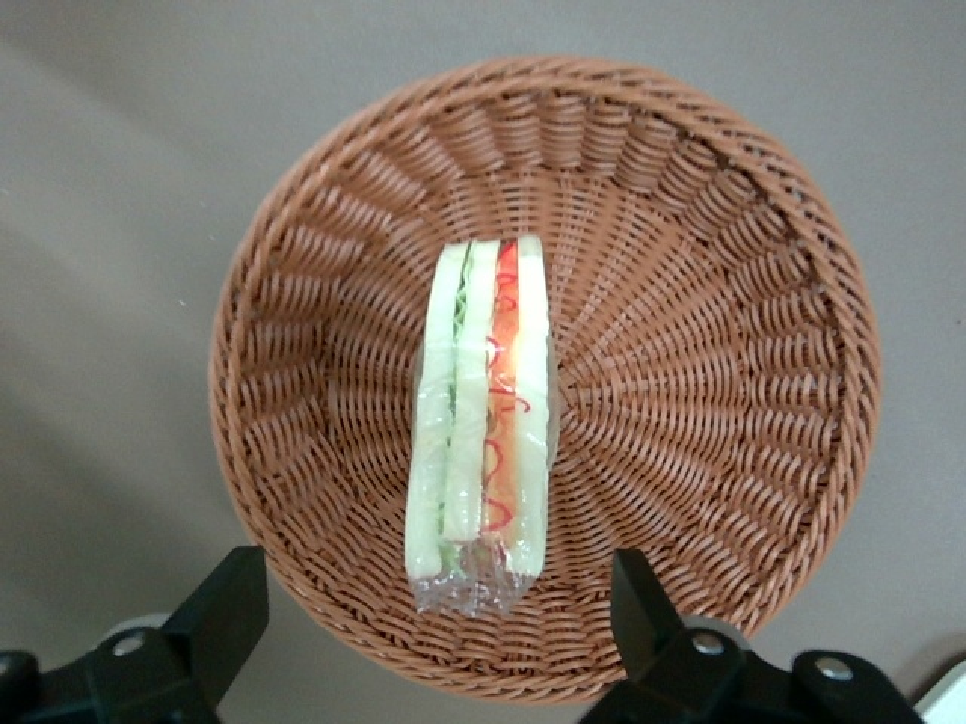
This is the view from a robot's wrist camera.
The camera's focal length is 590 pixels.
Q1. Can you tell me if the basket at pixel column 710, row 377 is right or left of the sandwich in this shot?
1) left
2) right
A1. 2)

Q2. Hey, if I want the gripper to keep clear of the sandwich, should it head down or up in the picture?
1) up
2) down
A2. 2)

